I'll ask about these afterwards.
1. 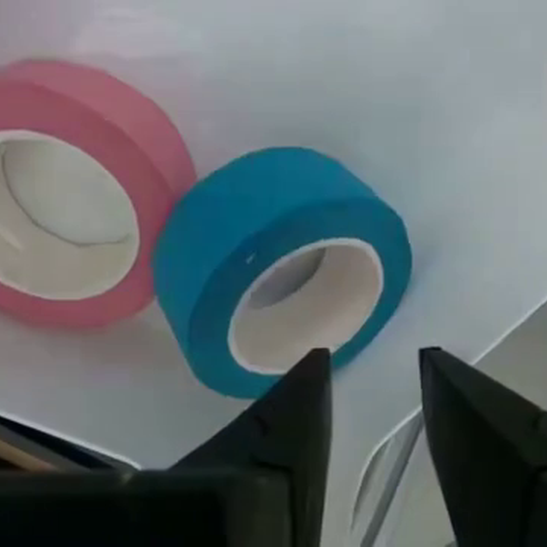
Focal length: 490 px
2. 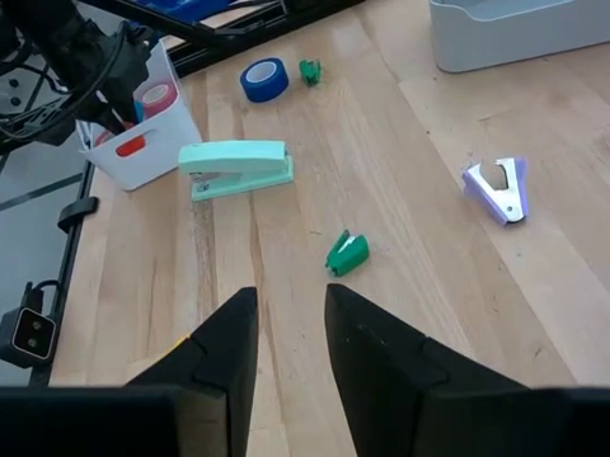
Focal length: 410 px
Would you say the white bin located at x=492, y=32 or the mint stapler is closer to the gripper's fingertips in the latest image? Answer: The mint stapler.
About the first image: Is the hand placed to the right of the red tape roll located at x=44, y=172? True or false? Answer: True.
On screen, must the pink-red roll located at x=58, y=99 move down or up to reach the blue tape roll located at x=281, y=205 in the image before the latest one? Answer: Down.
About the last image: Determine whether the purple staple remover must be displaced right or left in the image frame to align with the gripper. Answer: Left.
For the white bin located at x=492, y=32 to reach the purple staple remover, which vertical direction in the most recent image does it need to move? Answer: Down.
